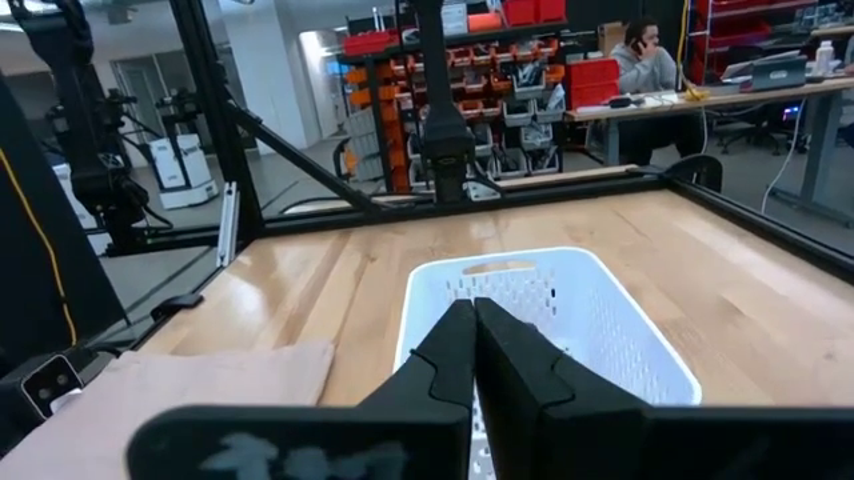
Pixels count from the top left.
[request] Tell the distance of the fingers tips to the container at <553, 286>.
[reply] Around 10.8 in to the container at <553, 286>.
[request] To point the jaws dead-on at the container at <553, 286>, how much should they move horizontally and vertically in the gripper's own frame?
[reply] Move the gripper 3.7 in right and 4.3 in down.
